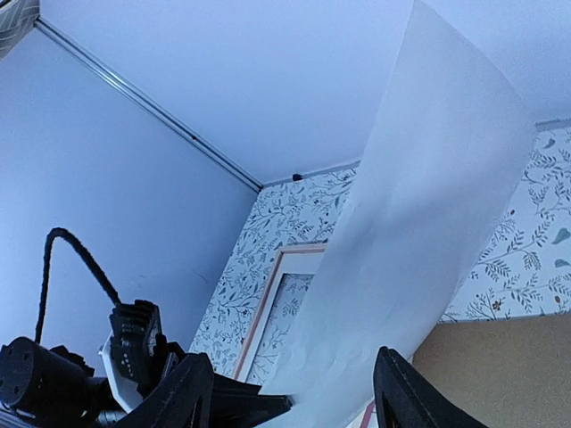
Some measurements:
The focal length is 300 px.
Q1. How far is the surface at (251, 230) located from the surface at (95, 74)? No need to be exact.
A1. about 68 cm

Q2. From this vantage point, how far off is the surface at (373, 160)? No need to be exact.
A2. about 14 cm

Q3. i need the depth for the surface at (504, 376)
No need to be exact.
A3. about 26 cm

